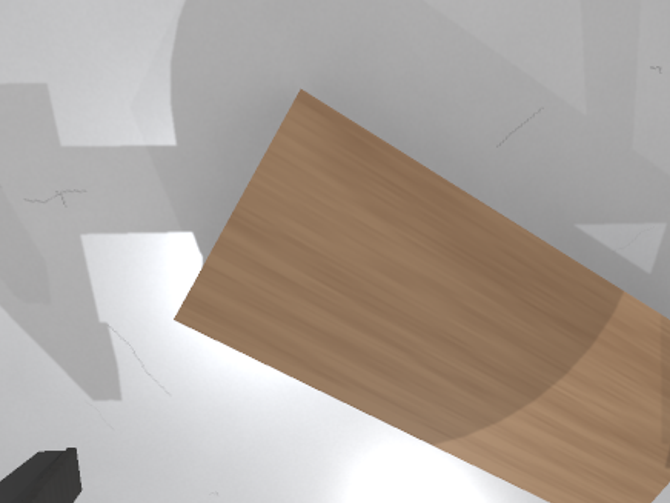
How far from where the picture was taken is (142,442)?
10.8 centimetres

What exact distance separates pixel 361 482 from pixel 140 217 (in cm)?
8.0

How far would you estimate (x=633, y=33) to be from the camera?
3.51 inches

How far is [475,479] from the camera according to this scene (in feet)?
0.383

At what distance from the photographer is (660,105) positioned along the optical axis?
93 mm

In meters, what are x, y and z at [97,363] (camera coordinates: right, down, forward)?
(-0.051, 0.024, 0.102)

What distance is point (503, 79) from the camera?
9.0 cm

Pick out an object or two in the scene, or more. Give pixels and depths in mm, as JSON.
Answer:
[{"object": "block", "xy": [455, 323], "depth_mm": 81}]

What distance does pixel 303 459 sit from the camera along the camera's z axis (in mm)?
112

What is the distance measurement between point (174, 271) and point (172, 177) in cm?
1.9

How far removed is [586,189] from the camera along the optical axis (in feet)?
0.320

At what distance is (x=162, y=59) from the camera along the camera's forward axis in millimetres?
86

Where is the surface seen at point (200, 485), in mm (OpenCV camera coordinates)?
(-32, 55, 112)
